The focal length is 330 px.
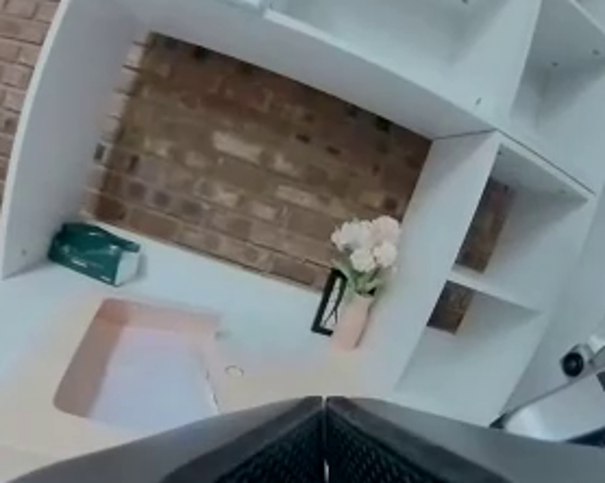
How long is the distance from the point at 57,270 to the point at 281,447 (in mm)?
657

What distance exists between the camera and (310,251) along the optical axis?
801mm

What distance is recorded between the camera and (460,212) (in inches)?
20.25

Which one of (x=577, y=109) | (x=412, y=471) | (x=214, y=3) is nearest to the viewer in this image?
(x=412, y=471)

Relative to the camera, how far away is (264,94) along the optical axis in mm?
710

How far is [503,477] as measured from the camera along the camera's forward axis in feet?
0.169

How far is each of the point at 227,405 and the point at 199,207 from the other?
477 mm

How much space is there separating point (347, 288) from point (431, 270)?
0.226 metres

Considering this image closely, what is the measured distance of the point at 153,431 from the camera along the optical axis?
31.9 cm

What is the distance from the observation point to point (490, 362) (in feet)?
2.129

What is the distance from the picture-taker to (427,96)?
18.42 inches

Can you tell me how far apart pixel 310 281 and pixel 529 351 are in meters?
0.525

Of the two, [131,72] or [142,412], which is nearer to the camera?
[142,412]

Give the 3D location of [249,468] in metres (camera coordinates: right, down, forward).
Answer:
(-0.014, 0.055, 0.071)

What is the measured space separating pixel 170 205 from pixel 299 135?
0.341 metres

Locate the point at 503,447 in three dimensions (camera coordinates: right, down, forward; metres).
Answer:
(0.047, 0.049, 0.063)

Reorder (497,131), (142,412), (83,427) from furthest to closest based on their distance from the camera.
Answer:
(497,131) → (142,412) → (83,427)

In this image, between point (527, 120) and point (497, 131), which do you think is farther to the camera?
point (527, 120)

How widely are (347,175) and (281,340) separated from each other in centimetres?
40.7

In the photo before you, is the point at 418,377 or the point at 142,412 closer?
the point at 142,412

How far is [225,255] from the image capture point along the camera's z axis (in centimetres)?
78.4

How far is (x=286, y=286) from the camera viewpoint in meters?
0.731

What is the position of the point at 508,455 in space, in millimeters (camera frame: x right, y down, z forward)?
(46, 49, 58)
